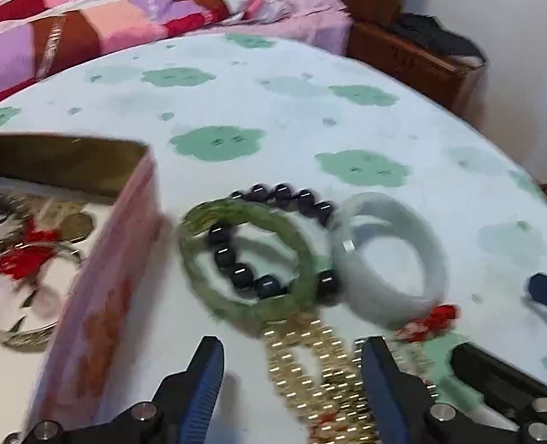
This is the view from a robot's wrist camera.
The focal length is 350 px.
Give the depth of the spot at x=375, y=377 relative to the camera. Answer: 3.8 in
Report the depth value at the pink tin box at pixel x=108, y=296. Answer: 4.7 in
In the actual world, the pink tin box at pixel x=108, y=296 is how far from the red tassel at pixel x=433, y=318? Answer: 5.7 in
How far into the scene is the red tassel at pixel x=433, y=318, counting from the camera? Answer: 5.8 in
